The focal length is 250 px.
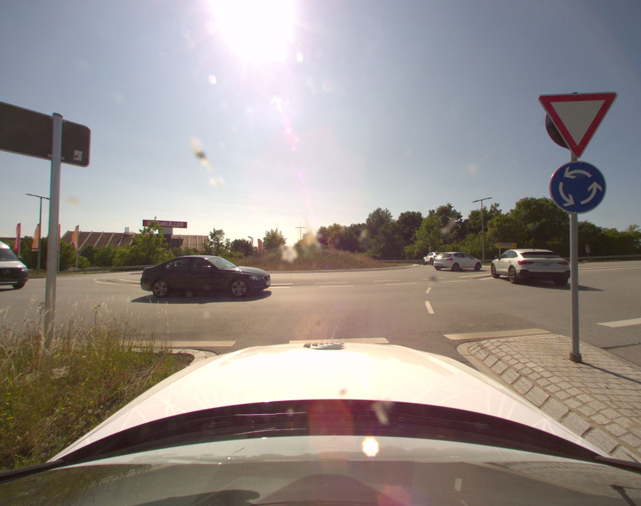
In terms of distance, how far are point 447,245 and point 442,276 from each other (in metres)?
37.2

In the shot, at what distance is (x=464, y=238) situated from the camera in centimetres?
5606

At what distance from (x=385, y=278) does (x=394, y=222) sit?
217 ft

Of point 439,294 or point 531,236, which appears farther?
point 531,236

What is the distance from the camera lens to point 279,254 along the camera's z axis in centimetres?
2867

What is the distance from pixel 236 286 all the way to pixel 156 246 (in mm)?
45197

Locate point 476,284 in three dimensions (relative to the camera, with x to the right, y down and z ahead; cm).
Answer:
(663, 133, 1068)

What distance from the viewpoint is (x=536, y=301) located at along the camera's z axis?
7.02 meters

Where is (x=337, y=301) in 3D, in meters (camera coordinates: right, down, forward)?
(0.51, 1.43, 7.58)

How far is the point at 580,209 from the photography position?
285 cm

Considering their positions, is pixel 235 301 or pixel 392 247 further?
pixel 392 247

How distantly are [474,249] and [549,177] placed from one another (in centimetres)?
4722

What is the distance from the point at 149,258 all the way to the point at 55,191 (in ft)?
169

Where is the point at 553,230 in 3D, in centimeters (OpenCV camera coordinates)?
(4634, -446, 4971)

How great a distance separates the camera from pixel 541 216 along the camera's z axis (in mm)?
51186

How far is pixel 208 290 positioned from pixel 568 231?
67.1 m

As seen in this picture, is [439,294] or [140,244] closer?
[439,294]

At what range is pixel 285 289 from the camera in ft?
33.1

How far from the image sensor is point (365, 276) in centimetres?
1496

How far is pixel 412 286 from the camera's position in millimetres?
10435

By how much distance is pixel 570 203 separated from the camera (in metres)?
2.86

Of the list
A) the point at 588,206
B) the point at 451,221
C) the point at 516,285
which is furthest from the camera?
the point at 451,221

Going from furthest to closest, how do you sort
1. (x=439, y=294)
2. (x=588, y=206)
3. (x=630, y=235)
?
(x=630, y=235) → (x=439, y=294) → (x=588, y=206)
